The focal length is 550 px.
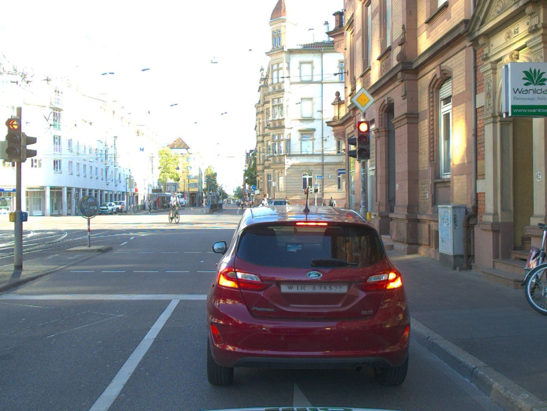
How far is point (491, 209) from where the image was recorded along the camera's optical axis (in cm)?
1032

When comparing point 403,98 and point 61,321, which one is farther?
point 403,98

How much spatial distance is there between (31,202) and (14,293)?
209 ft

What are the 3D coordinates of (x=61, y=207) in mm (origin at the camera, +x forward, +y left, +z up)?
(75724, 29015, -209)

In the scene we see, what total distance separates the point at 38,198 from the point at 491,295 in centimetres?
6897

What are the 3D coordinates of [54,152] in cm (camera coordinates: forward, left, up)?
(6701, 2644, 613)

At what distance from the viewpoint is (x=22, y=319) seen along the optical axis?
23.7 feet

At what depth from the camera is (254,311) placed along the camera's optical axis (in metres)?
4.18

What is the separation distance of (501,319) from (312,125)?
186ft

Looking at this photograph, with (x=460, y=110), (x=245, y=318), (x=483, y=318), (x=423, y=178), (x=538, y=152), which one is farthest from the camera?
(x=423, y=178)

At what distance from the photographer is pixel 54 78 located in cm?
6615

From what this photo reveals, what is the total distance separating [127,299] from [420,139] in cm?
896

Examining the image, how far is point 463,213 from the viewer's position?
1126 centimetres

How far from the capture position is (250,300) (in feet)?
13.8

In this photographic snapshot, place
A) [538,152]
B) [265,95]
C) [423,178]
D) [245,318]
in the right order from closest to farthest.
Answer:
[245,318] < [538,152] < [423,178] < [265,95]

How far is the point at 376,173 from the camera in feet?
58.7

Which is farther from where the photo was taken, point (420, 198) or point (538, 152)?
point (420, 198)

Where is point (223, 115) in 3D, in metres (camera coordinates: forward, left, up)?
(28.00, 2.55, 4.36)

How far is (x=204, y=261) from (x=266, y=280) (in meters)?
10.4

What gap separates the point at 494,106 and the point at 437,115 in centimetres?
350

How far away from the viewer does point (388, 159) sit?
17324 mm

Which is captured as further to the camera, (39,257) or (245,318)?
(39,257)

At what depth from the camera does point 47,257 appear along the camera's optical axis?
14869mm
